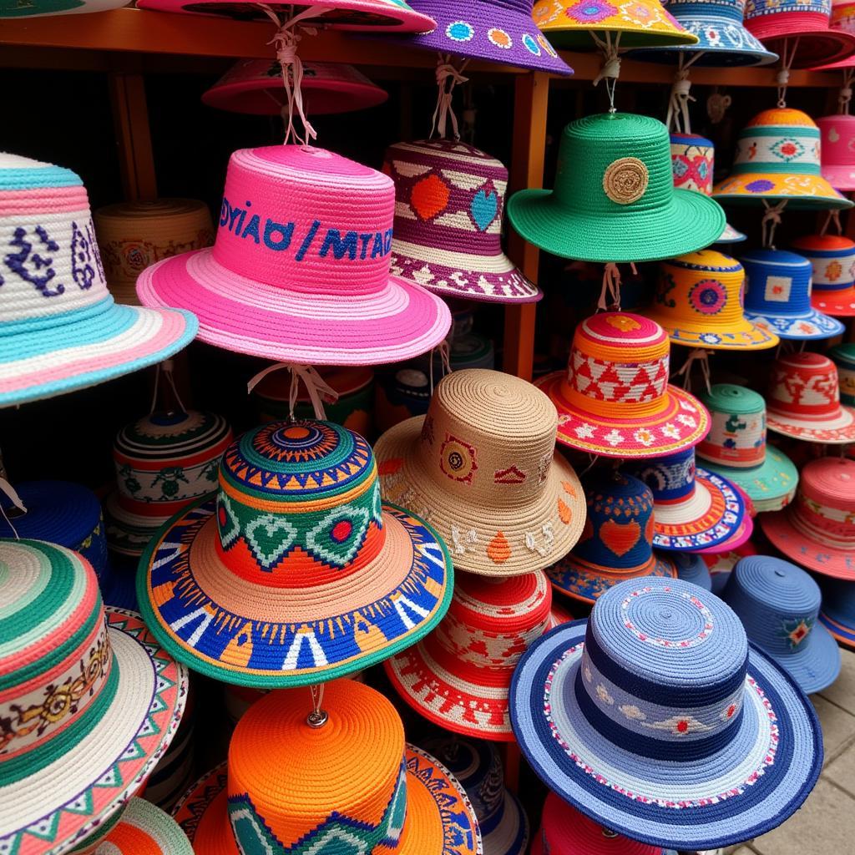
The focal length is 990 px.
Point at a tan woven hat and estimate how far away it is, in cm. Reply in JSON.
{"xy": [486, 473], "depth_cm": 132.9}
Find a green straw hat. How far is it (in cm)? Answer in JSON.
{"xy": [615, 197], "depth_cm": 141.2}
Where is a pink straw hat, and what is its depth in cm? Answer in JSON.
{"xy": [301, 265], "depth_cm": 102.9}
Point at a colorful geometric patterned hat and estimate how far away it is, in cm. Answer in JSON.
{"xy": [293, 564], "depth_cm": 108.6}
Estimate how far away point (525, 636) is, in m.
1.447
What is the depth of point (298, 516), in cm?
107.0
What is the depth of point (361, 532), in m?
1.118
